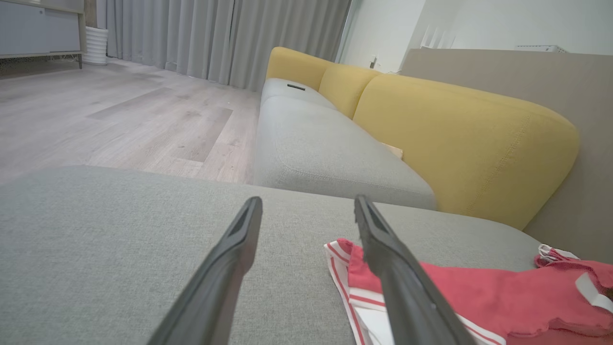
Operator: what is distance of the grey sofa seat at (325, 149) to the camera
Answer in a sentence.
Robot: The range from the camera to the grey sofa seat at (325, 149) is 73.5 centimetres.
Operator: Ranking the yellow backrest at (459, 139) and the point at (346, 185) by distance from the camera, which comes out farther? Answer in a sentence.
Robot: In this photo, of the yellow backrest at (459, 139) and the point at (346, 185), the more distant one is the yellow backrest at (459, 139).
Operator: Taking the garment at (479, 297) as the reference, how far behind it is the point at (241, 39) in depth? Answer in a sentence.
Robot: Along the viewing axis, the point at (241, 39) lies beyond the garment at (479, 297) by 287.5 centimetres.
Operator: Checking: how far is the point at (136, 176) from my camera right now? Answer in a sentence.
Robot: Looking through the camera, the point at (136, 176) is about 36.1 centimetres away.
Operator: How far back from the lens is the point at (417, 113)? Answer in a sentence.
Robot: Seen from the camera, the point at (417, 113) lies at a depth of 100.0 centimetres.
Operator: Depth check: which is nearer the camera, the point at (514, 195) or the point at (221, 58)? Answer in a sentence.
Robot: Comparing how far the point at (514, 195) and the point at (221, 58) are from the camera, the nearer is the point at (514, 195).
Operator: What is the distance between the grey sofa seat at (325, 149) and the yellow backrest at (459, 139), measured point to point? Answer in a sentence.
Robot: The real-world distance between the grey sofa seat at (325, 149) and the yellow backrest at (459, 139) is approximately 45.3 centimetres.
